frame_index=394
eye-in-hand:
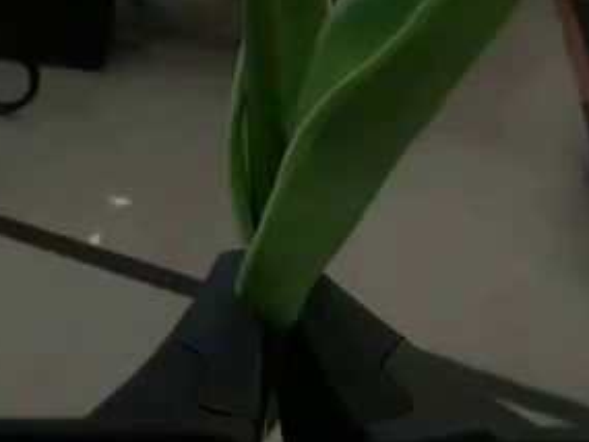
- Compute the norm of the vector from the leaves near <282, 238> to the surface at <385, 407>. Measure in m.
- Somewhere around 0.03 metres.
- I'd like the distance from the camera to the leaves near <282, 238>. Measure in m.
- Maybe 0.09 metres.
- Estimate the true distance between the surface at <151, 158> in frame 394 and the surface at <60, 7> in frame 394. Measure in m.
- It comes to 0.69 metres.
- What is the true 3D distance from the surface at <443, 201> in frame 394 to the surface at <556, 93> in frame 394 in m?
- Roughly 1.09 metres.
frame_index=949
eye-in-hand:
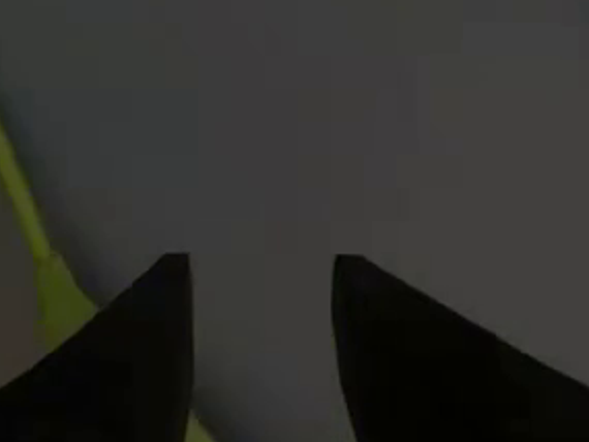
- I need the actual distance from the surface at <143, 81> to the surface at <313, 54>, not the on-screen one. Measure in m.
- Somewhere around 0.04 metres.
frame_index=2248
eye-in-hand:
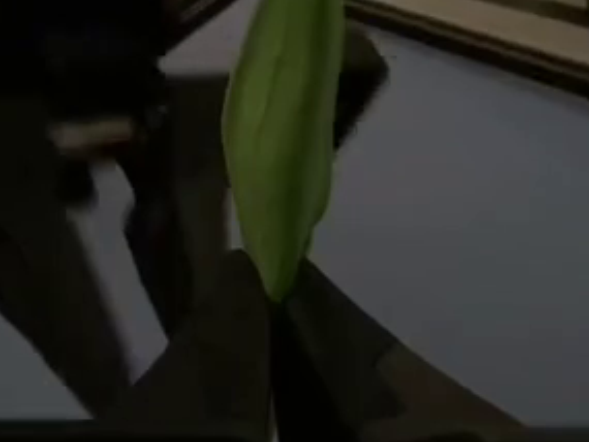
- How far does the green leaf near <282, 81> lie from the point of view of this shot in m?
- Maybe 0.09 metres.
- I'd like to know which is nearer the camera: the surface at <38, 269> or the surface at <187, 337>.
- The surface at <187, 337> is in front.
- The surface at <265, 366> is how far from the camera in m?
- That's 0.07 metres.
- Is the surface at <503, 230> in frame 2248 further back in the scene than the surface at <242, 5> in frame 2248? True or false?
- False
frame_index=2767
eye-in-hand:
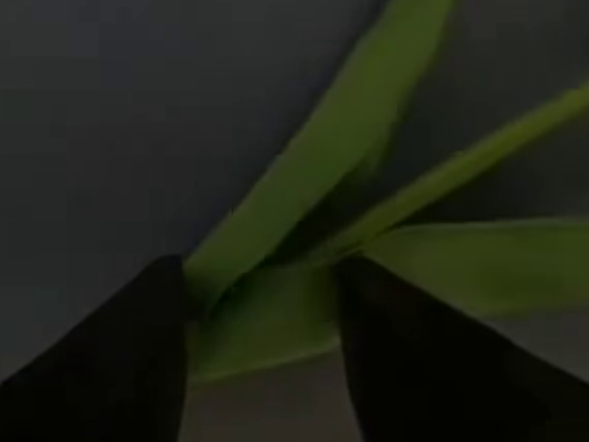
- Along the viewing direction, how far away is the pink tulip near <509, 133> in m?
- About 0.11 metres.
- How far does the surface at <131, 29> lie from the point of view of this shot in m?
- The camera is 0.10 metres from the surface at <131, 29>.
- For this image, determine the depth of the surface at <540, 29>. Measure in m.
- 0.11 metres from the camera.
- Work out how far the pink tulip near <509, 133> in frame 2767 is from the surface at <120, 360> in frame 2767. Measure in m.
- approx 0.07 metres
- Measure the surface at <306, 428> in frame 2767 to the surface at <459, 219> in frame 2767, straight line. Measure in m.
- The distance is about 0.05 metres.
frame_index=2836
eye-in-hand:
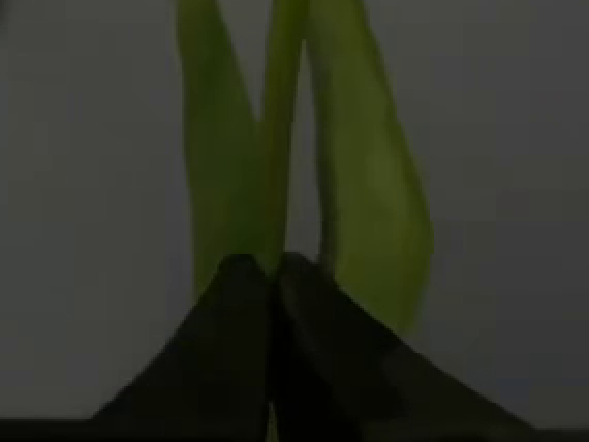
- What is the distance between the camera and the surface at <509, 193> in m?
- Its depth is about 0.24 metres.
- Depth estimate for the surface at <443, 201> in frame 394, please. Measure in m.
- Depth: 2.22 metres.
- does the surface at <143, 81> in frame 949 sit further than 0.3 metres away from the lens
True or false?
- False
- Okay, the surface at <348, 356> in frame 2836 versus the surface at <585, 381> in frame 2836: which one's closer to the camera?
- Should be the surface at <348, 356> in frame 2836.
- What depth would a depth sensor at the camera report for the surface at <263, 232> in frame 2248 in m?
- It's roughly 0.10 metres from the lens.
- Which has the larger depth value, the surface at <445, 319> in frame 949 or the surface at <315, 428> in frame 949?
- That's the surface at <315, 428> in frame 949.
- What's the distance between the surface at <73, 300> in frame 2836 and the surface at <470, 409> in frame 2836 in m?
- Best guess: 0.25 metres.
